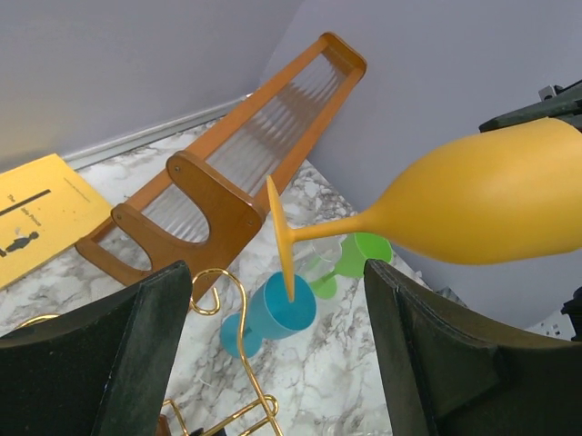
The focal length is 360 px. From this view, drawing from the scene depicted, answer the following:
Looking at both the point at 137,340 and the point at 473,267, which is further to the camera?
the point at 473,267

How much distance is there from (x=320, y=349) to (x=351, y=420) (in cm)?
12.7

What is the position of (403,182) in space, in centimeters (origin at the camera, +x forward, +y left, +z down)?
(20.9, -6.4, -2.4)

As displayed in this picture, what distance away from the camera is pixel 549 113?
21.2 cm

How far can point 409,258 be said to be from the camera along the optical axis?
96.4 centimetres

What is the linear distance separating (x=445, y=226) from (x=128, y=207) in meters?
0.359

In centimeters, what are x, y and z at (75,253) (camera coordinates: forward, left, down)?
(52.6, 32.6, 4.6)

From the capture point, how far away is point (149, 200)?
1.490 ft

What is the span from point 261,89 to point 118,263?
1.044 ft

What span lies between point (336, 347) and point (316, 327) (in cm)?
5.2

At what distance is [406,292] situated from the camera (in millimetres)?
103

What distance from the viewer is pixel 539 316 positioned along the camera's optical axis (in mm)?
855

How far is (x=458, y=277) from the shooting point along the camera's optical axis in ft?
3.018

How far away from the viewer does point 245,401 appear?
53.9 centimetres

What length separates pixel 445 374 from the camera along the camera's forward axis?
2.83 inches

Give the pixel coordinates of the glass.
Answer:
(483, 203)

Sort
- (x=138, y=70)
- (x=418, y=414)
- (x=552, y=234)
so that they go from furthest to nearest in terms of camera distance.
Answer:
(x=138, y=70) → (x=552, y=234) → (x=418, y=414)

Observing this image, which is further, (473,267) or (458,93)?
(473,267)
